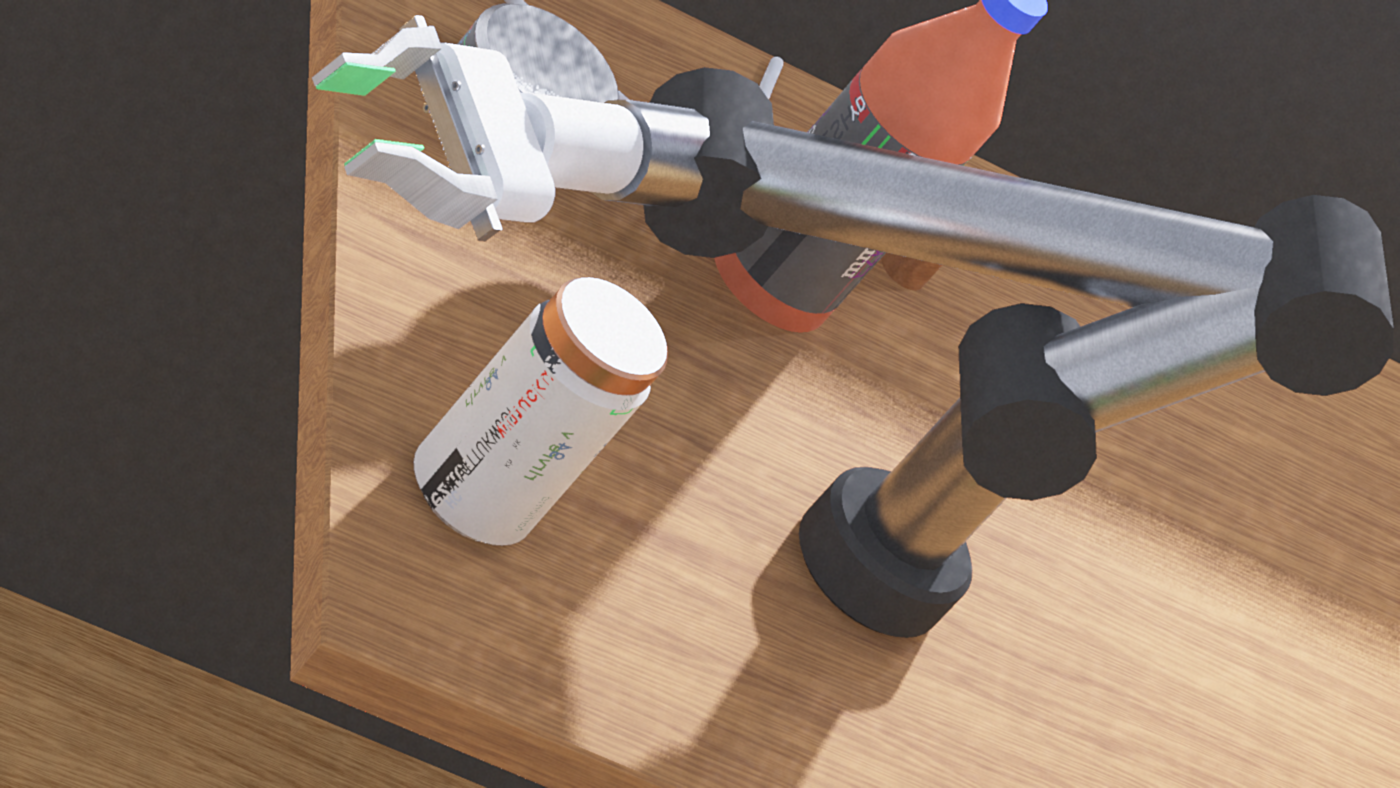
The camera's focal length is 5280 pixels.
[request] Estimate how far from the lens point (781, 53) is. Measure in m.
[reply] 3.18 meters
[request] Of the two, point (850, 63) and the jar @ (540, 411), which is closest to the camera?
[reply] The jar @ (540, 411)
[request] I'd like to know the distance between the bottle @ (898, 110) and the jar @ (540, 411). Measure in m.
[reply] 0.32 meters
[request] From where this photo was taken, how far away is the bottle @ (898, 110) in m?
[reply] 2.57 meters
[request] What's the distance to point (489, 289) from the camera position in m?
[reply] 2.53 meters
